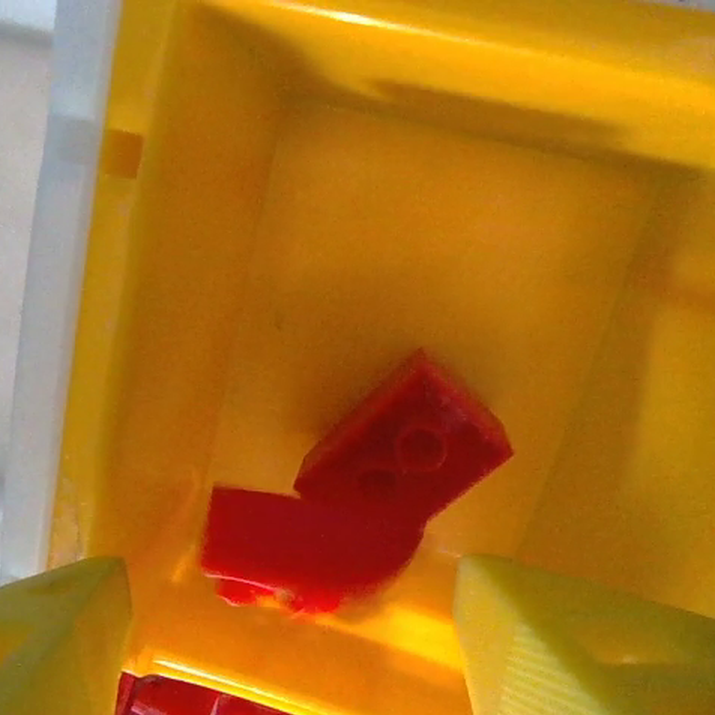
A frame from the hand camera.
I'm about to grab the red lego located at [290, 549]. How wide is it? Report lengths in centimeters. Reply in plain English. The span of the red lego located at [290, 549] from edge to edge is 2cm.
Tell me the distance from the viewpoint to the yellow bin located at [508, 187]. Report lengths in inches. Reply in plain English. Along the camera's viewing axis, the yellow bin located at [508, 187] is 6in out.
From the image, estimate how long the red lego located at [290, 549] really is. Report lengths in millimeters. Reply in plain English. The true length of the red lego located at [290, 549], not its pixel size, is 42mm.
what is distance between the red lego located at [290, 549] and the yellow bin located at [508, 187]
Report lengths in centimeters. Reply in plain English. The distance from the red lego located at [290, 549] to the yellow bin located at [508, 187] is 11cm.
